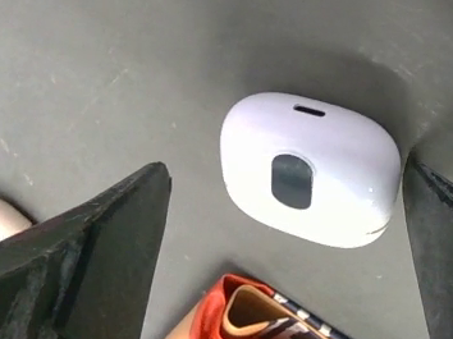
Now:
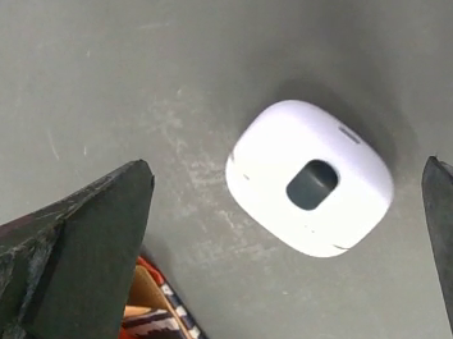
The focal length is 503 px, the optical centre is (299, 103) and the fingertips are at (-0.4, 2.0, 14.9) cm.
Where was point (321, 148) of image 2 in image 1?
[280, 141]
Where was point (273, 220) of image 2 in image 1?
[284, 224]
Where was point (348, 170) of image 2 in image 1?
[320, 154]
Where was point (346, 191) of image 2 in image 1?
[328, 178]
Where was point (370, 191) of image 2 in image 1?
[359, 168]
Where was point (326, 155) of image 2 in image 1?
[288, 146]
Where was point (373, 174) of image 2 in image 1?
[354, 147]
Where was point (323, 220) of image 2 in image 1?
[327, 213]
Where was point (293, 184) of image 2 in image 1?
[275, 186]
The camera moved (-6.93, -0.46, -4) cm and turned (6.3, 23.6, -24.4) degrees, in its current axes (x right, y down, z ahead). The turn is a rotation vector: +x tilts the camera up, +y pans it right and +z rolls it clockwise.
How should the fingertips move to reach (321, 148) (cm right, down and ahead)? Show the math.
Match in image 1: (280, 141)
Lens distortion: small
Corrected for the turn = (280, 141) rotated by (-6.3, -23.6, 24.4) degrees = (31, 143)
Disparity in x = 31 - 321 = -290 px
Pixels from centre = 31 - 299 = -268 px
Depth = (focal length * move right - pixels from centre * move ahead) / disparity = (503 * (-6.93) - (-268) * (-4)) / (-290) = (-3485.79 - 1072) / (-290) = -4557.79 / (-290) = 15.7 cm
Right of the camera = (x - centre x) * depth / focal length = (321 - 299) * 15.7 / 503 = 0.7 cm
Down from the camera = (y - centre y) * depth / focal length = (148 - 103) * 15.7 / 503 = 1.4 cm
From the fingertips = (right, down, depth) - fingertips = (0.7, 1.4, 15.7) - (-0.4, 2.0, 14.9) = (1.1, -0.6, 0.8) cm
Would the fingertips close on that exact spot? maybe
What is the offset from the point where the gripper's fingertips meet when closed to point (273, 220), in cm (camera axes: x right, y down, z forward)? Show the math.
Match in image 1: (284, 224)
Lens distortion: small
Corrected for the turn = (284, 224) rotated by (-6.3, -23.6, 24.4) degrees = (-10, 235)
Disparity in x = -10 - 273 = -283 px
Pixels from centre = -10 - 299 = -309 px
Depth = (focal length * move right - pixels from centre * move ahead) / disparity = (503 * (-6.93) - (-309) * (-4)) / (-283) = (-3485.79 - 1236) / (-283) = -4721.79 / (-283) = 16.7 cm
Right of the camera = (x - centre x) * depth / focal length = (273 - 299) * 16.7 / 503 = -0.9 cm
Down from the camera = (y - centre y) * depth / focal length = (220 - 103) * 16.7 / 503 = 3.9 cm
From the fingertips = (right, down, depth) - fingertips = (-0.9, 3.9, 16.7) - (-0.4, 2.0, 14.9) = (-0.5, 1.9, 1.8) cm
Would the fingertips close on that exact spot? no
